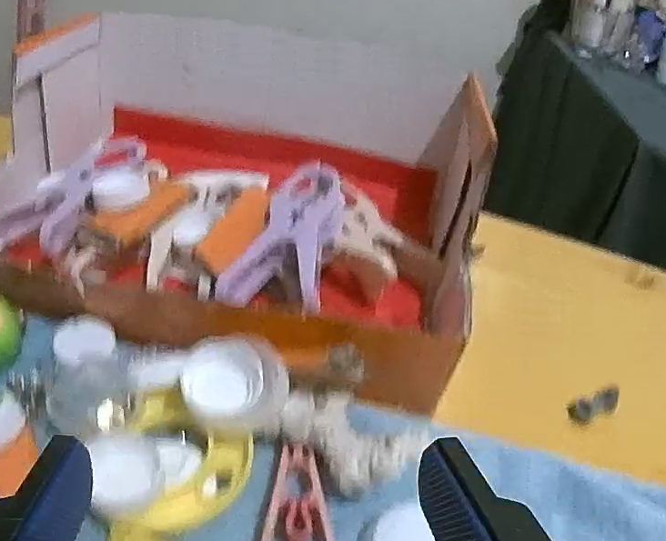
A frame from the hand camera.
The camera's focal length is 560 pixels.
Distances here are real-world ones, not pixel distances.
Prompt: how far is it the spot at (178, 127) to the spot at (200, 8)
Response: I get 92.6cm.

Prompt: I want to know how far the spot at (351, 82) is from the camera.
Response: About 37.6cm from the camera.

Prompt: Estimate depth: the spot at (333, 29).
Response: 117.5cm from the camera.

Prompt: In the actual world, the spot at (333, 29) is how far from the spot at (368, 33)?
Response: It comes to 7.7cm.

Prompt: Would you say the spot at (178, 127) is behind the spot at (640, 424), depth-wise, from the camera's view? Write 1 for yes and 0 for no.
Response: 1

Prompt: From the camera's point of view, is the spot at (35, 481) or the spot at (200, 8) farther away?
Response: I'd go with the spot at (200, 8).

